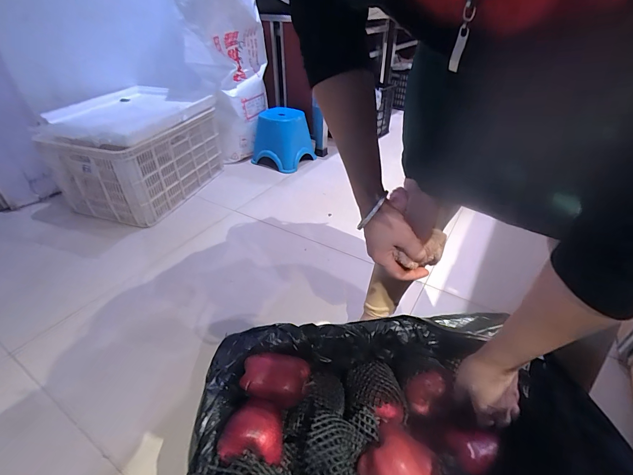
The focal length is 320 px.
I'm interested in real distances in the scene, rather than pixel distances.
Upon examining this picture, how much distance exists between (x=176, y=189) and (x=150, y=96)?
0.460 meters

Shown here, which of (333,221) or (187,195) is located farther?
(187,195)

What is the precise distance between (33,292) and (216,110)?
0.971 metres

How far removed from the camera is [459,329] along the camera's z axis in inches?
20.03

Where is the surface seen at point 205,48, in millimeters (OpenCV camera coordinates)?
(-467, -797, 1363)

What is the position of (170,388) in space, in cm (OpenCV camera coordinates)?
(-31.9, 33.0, 70.5)

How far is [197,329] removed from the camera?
0.847 metres

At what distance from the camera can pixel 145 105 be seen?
53.15 inches

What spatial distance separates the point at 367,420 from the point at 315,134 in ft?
4.697

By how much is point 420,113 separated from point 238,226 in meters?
0.862

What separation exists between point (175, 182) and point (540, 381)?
1.279 m

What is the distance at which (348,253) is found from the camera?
1.103 meters

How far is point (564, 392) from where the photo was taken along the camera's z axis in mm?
428

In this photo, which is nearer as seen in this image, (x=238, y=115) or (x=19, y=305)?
(x=19, y=305)

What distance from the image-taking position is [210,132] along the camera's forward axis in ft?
4.703

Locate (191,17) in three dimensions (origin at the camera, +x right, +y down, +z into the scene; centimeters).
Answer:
(-45.5, -80.0, 117.8)

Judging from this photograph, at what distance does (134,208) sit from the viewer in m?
1.146

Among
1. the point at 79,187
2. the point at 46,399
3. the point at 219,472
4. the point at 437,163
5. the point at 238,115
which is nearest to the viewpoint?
the point at 219,472

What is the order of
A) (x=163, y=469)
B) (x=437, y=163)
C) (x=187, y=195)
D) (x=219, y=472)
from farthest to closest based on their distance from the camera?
(x=187, y=195) > (x=163, y=469) > (x=437, y=163) > (x=219, y=472)

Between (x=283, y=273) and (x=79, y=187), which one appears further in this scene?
(x=79, y=187)

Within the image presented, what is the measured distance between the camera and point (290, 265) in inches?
41.96

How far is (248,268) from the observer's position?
3.409 ft

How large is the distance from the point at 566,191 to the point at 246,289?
81.7 cm
